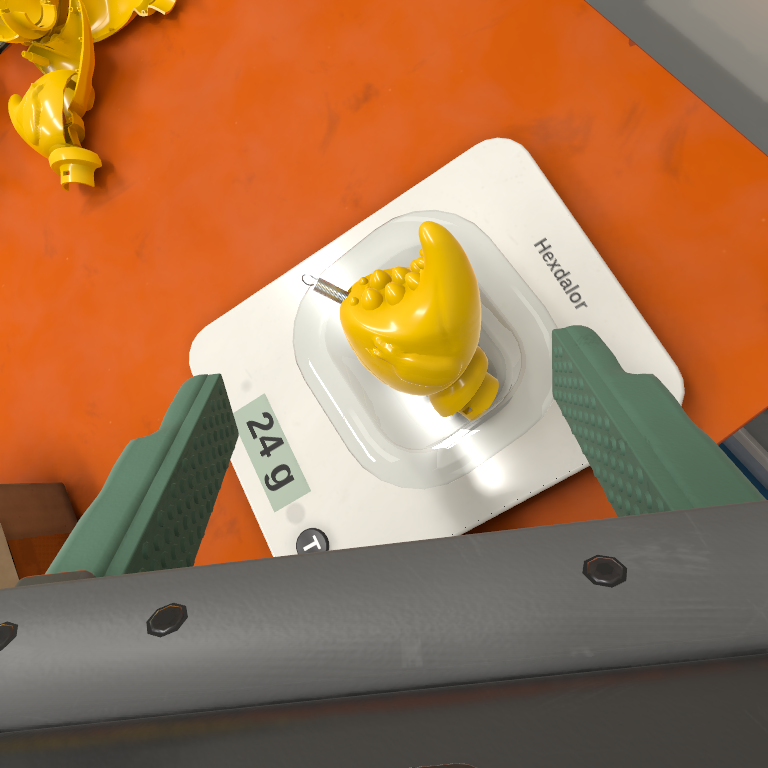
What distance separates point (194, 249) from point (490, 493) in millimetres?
237

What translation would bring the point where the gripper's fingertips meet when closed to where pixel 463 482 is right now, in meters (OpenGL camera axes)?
(0.037, -0.048, -0.133)

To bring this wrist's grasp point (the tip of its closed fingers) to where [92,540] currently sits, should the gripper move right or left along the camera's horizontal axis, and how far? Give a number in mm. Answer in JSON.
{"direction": "left", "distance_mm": 52}

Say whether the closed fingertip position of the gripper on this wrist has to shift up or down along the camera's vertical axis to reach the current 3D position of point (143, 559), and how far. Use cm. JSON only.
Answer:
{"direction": "down", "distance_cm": 3.0}

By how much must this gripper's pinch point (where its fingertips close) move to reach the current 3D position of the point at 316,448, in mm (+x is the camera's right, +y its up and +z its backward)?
(-37, -34, -158)

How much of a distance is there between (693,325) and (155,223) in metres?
0.32

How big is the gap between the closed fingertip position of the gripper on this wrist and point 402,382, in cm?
9.1

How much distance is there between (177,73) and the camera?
0.41m

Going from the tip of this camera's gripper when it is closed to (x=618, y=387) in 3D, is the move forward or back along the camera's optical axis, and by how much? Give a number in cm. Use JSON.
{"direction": "back", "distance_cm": 3.9}

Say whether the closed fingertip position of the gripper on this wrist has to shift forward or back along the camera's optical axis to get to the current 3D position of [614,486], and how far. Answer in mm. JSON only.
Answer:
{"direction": "back", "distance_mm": 43}

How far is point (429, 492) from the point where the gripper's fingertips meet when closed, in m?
0.15

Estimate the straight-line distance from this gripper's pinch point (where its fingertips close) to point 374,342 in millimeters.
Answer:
80

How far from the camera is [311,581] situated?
0.07 metres

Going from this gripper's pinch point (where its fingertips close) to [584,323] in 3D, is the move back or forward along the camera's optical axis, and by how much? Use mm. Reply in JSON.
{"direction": "forward", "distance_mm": 126}

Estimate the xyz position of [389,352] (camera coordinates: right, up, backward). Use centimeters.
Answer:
(0.2, 1.2, -24.0)

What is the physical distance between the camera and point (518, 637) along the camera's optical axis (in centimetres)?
6.2

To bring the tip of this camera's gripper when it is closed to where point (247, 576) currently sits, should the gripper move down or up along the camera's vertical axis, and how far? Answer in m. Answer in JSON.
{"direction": "down", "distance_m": 0.024}

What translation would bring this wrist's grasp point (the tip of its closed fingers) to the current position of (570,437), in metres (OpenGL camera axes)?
(0.086, -0.025, -0.121)

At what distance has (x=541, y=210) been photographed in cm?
30.3

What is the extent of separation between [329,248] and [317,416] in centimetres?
9.3
